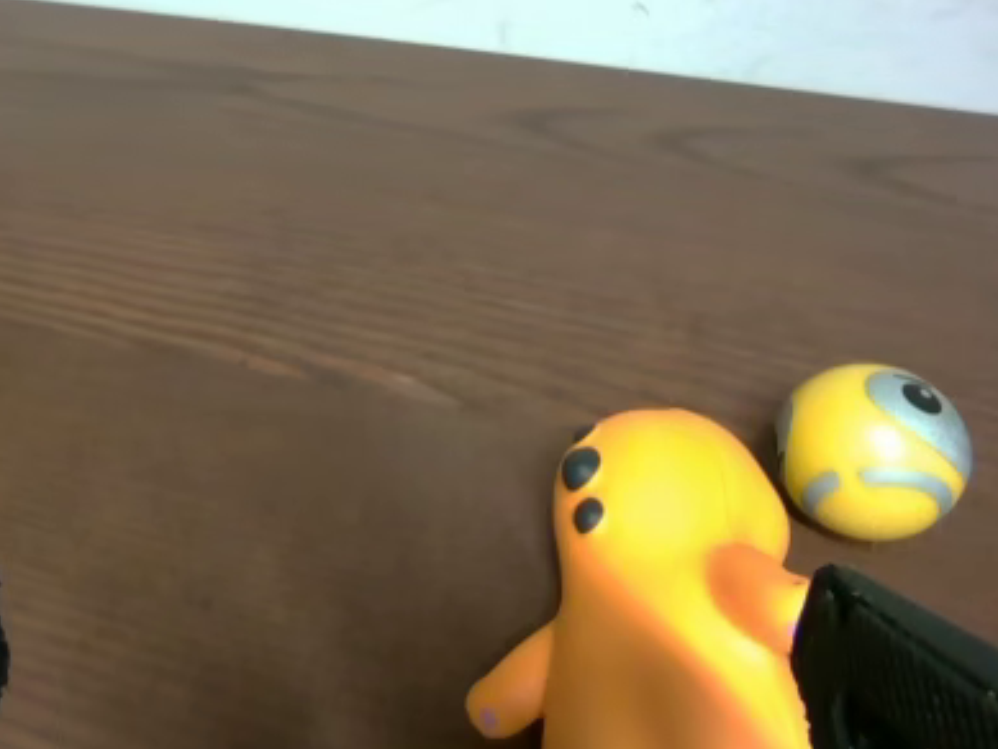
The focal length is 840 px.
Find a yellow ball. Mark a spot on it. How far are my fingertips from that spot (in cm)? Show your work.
Where the fingertips would meet: at (380, 614), depth: about 9.5 cm
Yellow ball: at (871, 429), depth: about 25.5 cm
Ahead = object depth - fingertip depth = 25.5 - 9.5 = 16.0 cm
Right of the fingertips: about 14.9 cm
Down from the fingertips: about 0.0 cm
Distance = sqrt(ahead^2 + right^2 + down^2) = sqrt(16.0^2 + 14.9^2 + 0.0^2) = 21.9 cm
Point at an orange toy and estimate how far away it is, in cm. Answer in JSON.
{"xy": [652, 675], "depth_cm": 18.8}
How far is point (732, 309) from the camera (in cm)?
38.0
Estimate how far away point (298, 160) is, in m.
0.471
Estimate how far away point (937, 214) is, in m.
0.449
